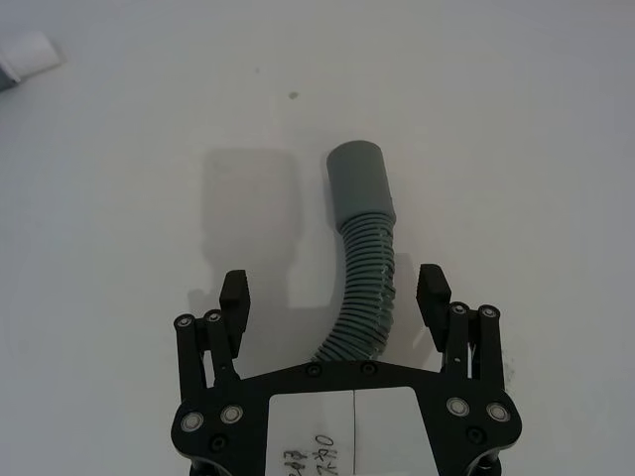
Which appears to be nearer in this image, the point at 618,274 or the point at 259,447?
the point at 259,447

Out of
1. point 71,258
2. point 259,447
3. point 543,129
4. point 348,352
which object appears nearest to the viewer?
point 259,447

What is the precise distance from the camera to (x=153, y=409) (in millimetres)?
152

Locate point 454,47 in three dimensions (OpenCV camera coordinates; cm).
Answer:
(7.9, -11.1, 22.5)

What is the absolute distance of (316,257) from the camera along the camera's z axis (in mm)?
177

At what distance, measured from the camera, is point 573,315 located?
0.172m

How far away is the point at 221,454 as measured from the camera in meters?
0.095

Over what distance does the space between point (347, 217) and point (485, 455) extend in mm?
93

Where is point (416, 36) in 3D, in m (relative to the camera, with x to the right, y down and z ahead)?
(0.057, -0.118, 0.226)

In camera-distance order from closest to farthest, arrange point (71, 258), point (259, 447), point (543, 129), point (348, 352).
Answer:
point (259, 447) → point (348, 352) → point (71, 258) → point (543, 129)

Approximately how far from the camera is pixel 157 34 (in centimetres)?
22.1

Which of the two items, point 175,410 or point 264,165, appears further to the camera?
point 264,165

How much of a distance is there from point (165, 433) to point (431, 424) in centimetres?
10.4

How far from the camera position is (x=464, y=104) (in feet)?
0.690

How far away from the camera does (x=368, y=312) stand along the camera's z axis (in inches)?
5.74

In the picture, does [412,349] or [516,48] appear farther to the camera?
[516,48]

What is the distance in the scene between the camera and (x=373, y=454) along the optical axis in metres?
0.093

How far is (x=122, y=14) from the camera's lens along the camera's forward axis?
0.738 ft

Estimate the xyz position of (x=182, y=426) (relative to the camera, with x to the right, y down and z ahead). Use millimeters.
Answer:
(-37, 51, 103)

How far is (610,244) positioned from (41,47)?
1.006 ft

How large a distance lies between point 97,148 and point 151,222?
0.169ft

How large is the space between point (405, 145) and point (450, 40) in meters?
0.081

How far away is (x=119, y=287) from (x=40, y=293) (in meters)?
0.034
